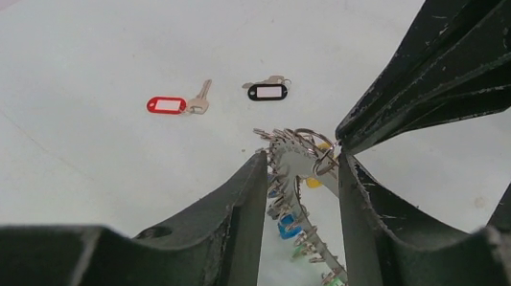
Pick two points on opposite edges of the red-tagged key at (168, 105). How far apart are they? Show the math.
Actual size: about 4.8 cm
Edge pixels: (147, 104), (185, 106)
Size in the image = sqrt((185 - 147)^2 + (106 - 104)^2) = 38 px
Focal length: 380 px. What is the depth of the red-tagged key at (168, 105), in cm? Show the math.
Depth = focal length * actual size / size in the image = 380 * 4.8 / 38 = 48.0 cm
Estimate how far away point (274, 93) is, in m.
0.46
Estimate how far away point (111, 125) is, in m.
0.44
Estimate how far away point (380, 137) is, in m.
0.16
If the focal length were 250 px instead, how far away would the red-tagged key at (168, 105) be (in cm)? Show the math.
Depth = focal length * actual size / size in the image = 250 * 4.8 / 38 = 31.6 cm
